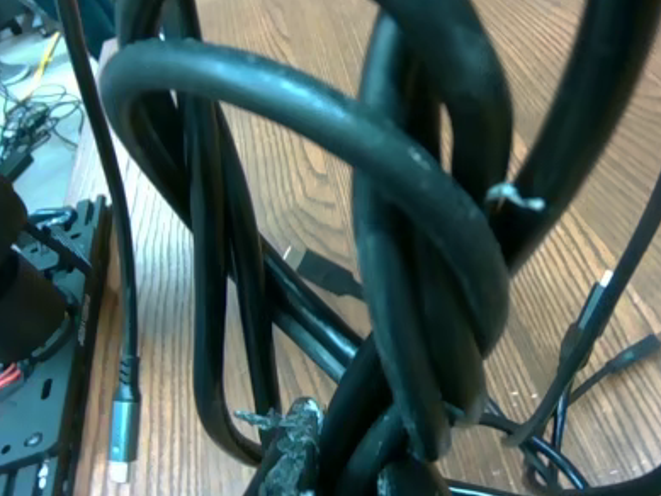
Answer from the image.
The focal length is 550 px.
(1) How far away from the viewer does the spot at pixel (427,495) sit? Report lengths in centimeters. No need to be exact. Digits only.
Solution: 6
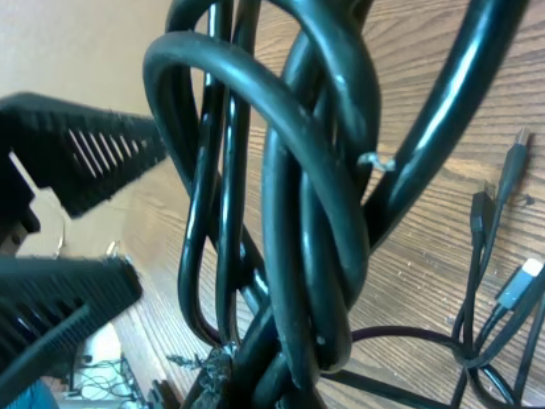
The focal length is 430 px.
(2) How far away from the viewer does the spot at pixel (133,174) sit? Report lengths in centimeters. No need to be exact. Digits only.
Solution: 21
